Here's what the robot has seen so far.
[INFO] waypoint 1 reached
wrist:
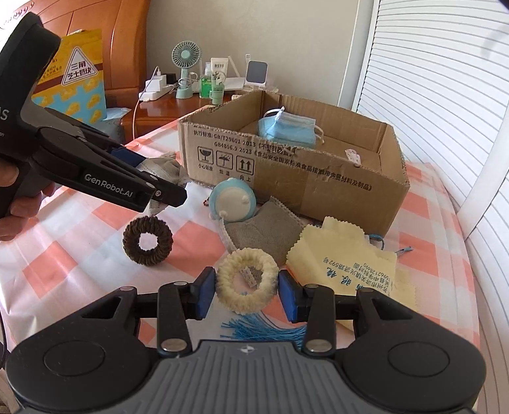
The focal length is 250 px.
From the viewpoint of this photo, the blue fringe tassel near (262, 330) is 16 cm away.
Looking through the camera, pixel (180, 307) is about 8 cm away.
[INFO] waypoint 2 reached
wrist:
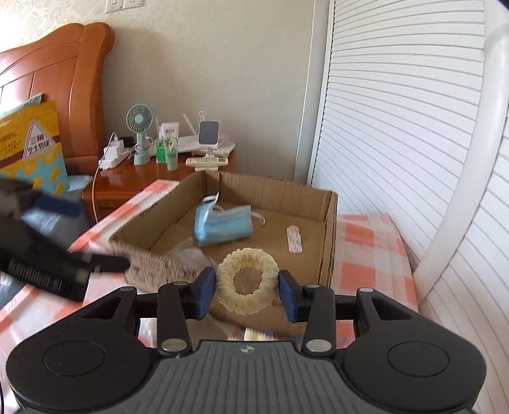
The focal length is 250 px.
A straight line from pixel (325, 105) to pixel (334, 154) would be 22 cm long.
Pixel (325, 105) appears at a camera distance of 86 cm.
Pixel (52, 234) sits 49 cm from the camera.
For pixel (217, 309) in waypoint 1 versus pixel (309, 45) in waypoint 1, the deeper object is pixel (309, 45) in waypoint 1.
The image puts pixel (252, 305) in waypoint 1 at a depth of 14 cm.
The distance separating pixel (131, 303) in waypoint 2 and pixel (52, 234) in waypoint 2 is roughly 64 cm.
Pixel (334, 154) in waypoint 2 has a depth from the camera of 80 cm.
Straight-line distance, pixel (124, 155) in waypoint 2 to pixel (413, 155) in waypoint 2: 87 cm.
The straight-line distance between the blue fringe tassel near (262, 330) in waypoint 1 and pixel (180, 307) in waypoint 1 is 10 cm.
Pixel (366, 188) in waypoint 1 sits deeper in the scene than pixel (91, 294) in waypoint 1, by 5 cm.
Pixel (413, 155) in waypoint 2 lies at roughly 40 cm from the camera.
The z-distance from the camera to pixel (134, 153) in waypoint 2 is 84 cm.
